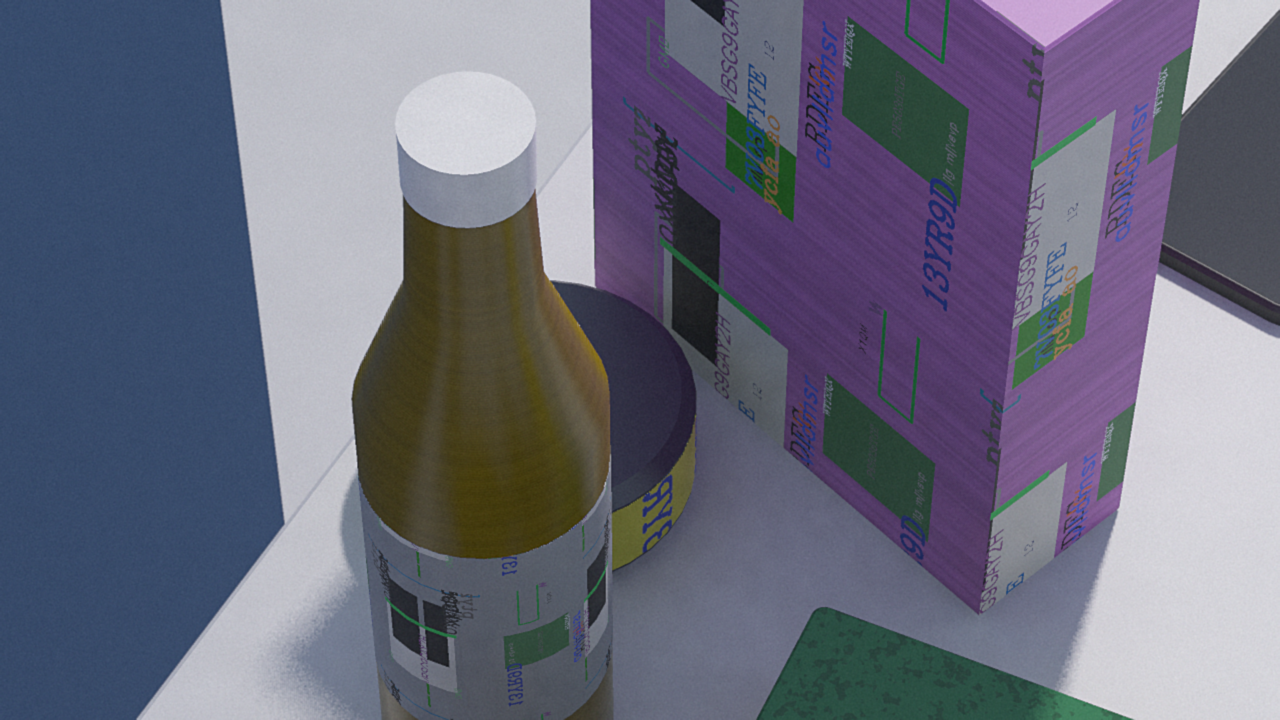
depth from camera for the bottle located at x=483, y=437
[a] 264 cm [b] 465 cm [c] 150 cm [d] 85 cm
[d]
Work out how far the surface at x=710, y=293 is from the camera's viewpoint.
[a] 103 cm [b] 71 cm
[a]
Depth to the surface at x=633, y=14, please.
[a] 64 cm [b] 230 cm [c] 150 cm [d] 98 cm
[d]
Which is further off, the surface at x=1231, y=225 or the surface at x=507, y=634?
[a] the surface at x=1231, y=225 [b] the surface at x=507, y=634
[a]
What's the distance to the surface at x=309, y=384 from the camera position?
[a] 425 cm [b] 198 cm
[b]
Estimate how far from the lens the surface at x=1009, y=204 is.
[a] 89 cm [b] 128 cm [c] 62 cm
[a]
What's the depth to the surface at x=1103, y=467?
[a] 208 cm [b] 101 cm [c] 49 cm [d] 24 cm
[b]
